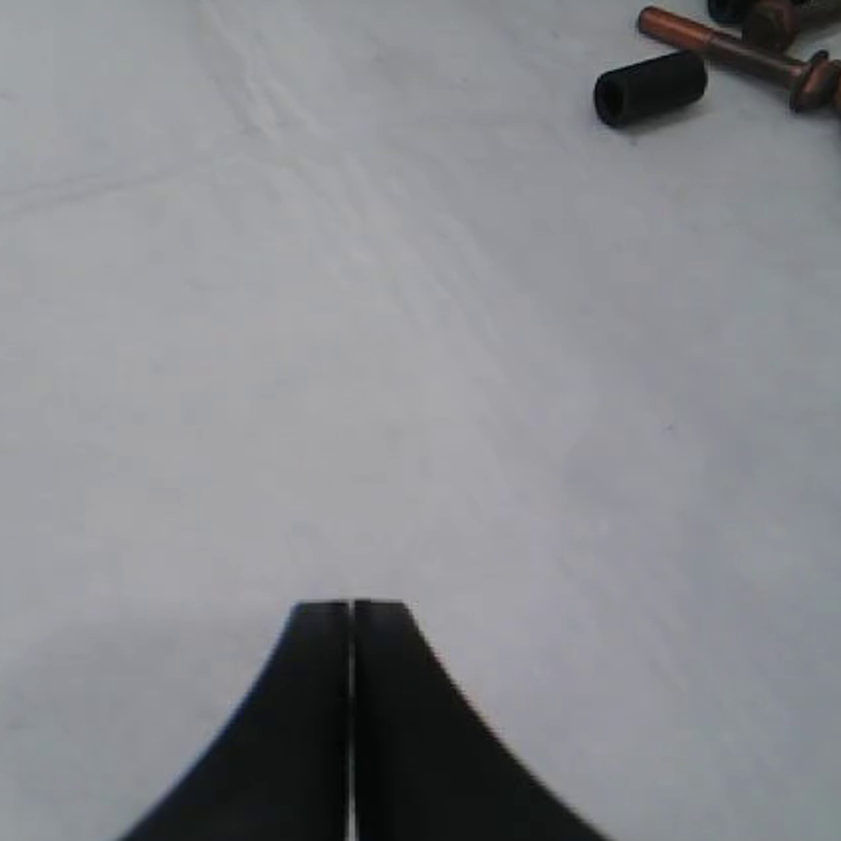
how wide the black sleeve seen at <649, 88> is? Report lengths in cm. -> That'd be about 1.9 cm.
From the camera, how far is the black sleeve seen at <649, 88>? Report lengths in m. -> 0.330 m from the camera.
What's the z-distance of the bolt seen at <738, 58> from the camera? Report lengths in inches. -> 14.0 in from the camera.
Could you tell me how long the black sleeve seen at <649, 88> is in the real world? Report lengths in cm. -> Best guess, 3.9 cm.
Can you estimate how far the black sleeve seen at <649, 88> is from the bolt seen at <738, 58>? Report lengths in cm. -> roughly 5.2 cm
